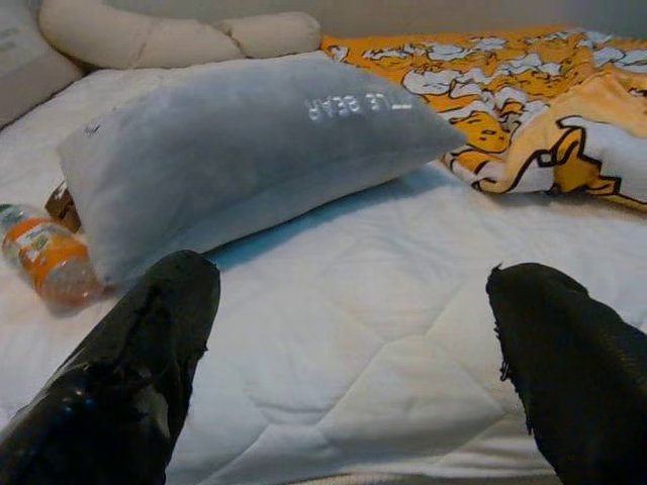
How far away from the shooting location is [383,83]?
1.480 ft

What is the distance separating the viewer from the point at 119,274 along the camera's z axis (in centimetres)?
30.8

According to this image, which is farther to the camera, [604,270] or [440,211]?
[440,211]

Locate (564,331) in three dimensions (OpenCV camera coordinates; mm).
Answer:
(44, 17, 74)

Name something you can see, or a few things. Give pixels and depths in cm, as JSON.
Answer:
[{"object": "bottle", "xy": [44, 257], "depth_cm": 34.0}, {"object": "pillow", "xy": [253, 152], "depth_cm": 35.6}]

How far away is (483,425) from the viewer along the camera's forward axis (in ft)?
1.028

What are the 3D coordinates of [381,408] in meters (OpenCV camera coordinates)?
(0.044, 0.124, 0.302)

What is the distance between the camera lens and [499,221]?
0.432 metres

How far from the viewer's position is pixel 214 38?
111.5 cm

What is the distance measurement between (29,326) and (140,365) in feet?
1.168

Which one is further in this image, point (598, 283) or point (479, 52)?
point (479, 52)

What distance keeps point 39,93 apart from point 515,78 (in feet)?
3.283

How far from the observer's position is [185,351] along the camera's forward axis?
0.079m

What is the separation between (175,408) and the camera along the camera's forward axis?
7.2 centimetres

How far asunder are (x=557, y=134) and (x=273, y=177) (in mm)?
300

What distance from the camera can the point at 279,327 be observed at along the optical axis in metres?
0.336

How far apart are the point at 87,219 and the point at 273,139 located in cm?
16.4

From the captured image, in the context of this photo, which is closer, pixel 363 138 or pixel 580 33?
pixel 363 138
